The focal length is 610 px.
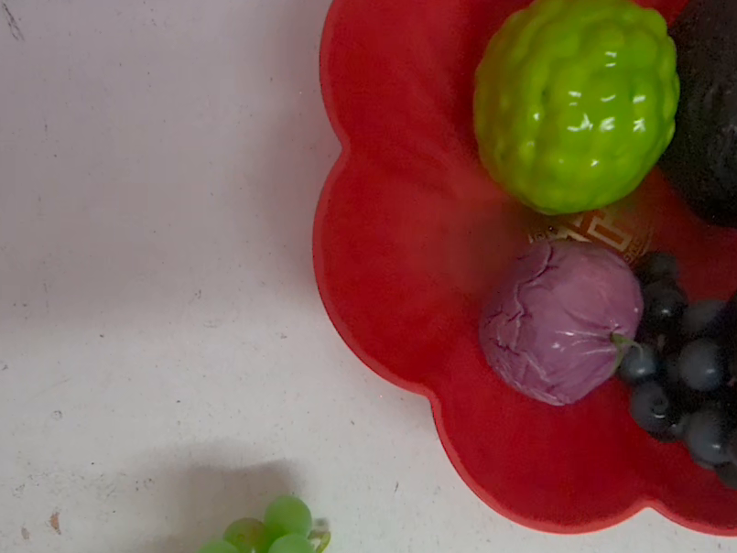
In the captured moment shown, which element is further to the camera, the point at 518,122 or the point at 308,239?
the point at 308,239

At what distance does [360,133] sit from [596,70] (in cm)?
8.5

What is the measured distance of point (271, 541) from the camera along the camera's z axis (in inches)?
8.58

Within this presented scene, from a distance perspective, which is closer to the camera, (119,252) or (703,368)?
(703,368)

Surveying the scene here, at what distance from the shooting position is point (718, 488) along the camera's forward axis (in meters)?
0.227

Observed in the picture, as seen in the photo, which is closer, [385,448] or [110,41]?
[385,448]

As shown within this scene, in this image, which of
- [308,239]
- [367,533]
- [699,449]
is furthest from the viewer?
[308,239]

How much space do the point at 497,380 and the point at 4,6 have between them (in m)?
0.256

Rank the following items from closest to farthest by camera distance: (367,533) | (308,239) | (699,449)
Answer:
(699,449) < (367,533) < (308,239)

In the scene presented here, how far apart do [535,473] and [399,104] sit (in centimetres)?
14.5

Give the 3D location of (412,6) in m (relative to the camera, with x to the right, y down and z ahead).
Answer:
(0.017, -0.095, 0.255)

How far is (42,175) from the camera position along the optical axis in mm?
264

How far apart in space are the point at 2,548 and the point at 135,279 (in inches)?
4.55

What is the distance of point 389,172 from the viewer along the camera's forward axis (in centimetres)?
25.3

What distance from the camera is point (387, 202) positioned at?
25.1 centimetres

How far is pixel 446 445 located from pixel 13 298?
186 millimetres

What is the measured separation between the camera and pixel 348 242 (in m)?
0.231

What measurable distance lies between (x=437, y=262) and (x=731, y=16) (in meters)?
0.143

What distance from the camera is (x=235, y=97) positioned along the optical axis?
0.279 metres

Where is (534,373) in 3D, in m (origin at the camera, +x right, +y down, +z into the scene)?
(0.060, 0.034, 0.221)

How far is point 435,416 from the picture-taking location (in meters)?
0.212

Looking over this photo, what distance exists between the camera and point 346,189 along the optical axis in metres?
0.232

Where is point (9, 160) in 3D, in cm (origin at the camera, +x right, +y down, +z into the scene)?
(-15.1, -4.4, 26.4)
